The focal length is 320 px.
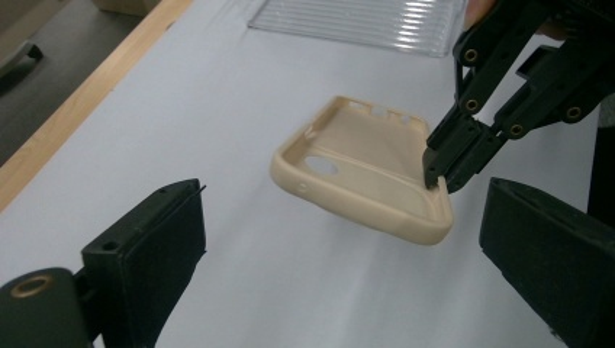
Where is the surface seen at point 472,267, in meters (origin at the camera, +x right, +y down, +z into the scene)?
(0.116, 0.066, 0.218)

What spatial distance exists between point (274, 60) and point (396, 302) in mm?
282

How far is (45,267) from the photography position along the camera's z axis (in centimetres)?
28.7

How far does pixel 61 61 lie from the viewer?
161.8 cm

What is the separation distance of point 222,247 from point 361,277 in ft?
0.381

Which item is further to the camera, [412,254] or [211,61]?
[211,61]

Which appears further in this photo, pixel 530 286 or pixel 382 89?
pixel 382 89

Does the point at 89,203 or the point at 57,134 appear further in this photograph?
the point at 57,134

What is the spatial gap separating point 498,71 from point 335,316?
17.9cm

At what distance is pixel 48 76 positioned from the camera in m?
1.577

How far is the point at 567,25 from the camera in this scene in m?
0.128

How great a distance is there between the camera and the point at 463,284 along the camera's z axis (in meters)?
0.214

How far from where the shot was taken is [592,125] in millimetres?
251

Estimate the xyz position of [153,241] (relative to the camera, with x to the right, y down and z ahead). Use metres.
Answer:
(-0.033, 0.015, 0.067)

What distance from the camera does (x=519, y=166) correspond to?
0.809 feet

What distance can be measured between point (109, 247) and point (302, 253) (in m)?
0.193

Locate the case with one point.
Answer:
(363, 170)

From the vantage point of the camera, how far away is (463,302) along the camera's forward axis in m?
0.209
